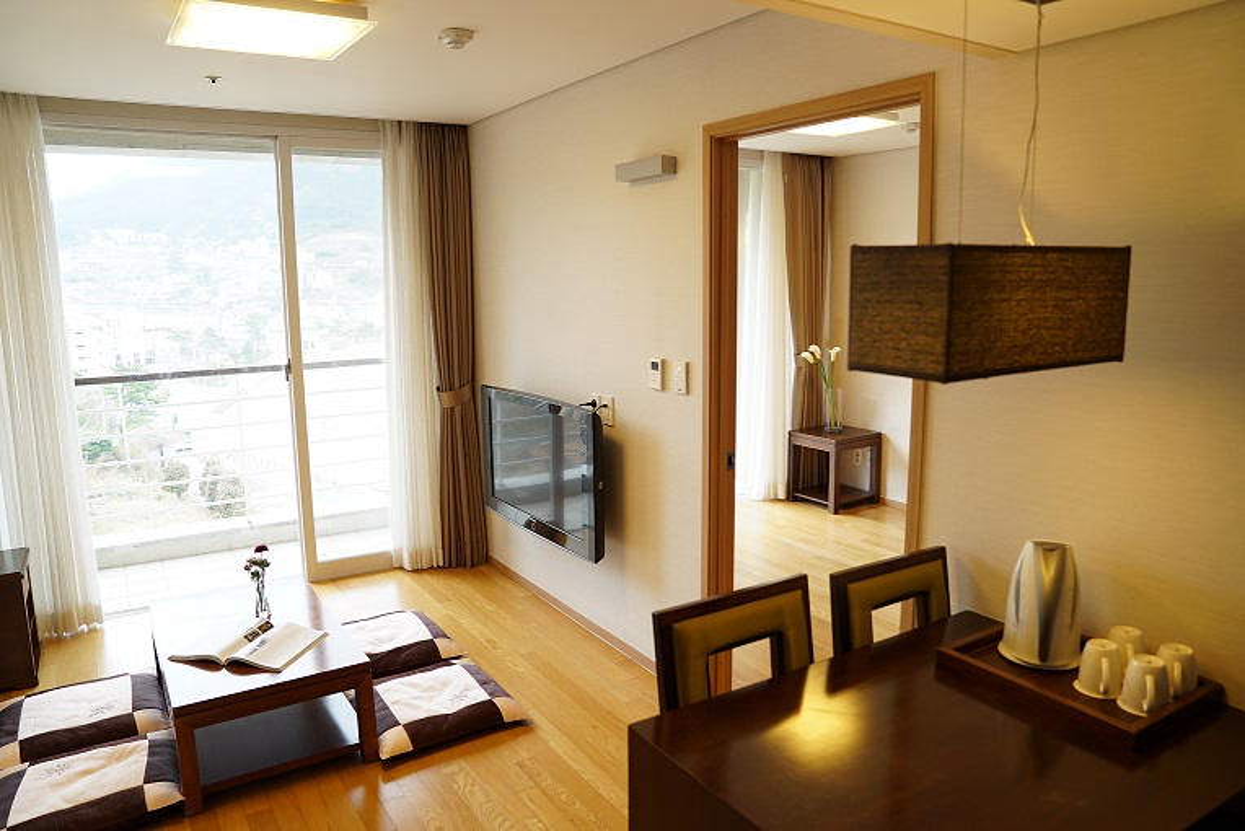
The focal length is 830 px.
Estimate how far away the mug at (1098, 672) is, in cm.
160.7
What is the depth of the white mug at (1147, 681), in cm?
154.2
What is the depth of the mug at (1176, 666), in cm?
158.8
